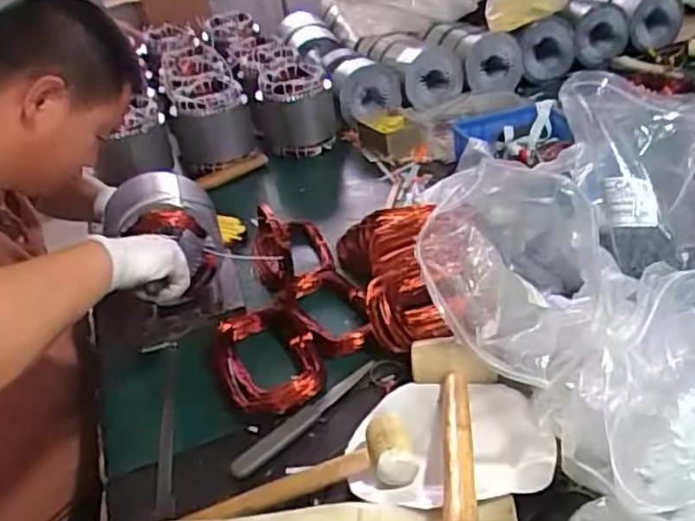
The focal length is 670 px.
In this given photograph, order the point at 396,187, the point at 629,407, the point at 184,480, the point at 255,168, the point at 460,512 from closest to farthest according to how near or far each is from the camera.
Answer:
the point at 629,407 → the point at 460,512 → the point at 184,480 → the point at 396,187 → the point at 255,168

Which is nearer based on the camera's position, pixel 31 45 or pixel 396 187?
pixel 31 45

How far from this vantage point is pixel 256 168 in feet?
4.728

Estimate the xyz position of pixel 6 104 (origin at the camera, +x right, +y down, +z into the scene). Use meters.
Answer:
(-0.421, -0.194, 0.844)

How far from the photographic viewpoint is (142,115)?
1.369 m

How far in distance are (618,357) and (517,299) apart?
216mm

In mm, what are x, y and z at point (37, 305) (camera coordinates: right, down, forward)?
(-285, 41, 633)

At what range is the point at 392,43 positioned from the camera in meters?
1.702

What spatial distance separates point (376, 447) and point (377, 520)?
82 millimetres

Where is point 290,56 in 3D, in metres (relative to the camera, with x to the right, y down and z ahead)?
(-0.133, -0.485, 1.582)

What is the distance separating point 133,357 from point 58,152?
30.3 cm

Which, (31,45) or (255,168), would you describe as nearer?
(31,45)

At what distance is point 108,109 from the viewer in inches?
35.59

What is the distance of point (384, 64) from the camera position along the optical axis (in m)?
1.477

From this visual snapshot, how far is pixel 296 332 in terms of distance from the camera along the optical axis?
92.6cm

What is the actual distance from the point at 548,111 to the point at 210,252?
2.488ft

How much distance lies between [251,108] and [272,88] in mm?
107

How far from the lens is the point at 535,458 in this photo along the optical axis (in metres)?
0.675

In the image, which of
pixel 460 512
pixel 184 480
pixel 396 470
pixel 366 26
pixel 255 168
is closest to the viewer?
pixel 460 512

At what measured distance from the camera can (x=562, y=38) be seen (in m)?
1.616

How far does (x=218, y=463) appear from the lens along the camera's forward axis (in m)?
0.762

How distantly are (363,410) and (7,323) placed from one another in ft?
1.304

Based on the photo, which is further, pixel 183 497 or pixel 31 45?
pixel 31 45
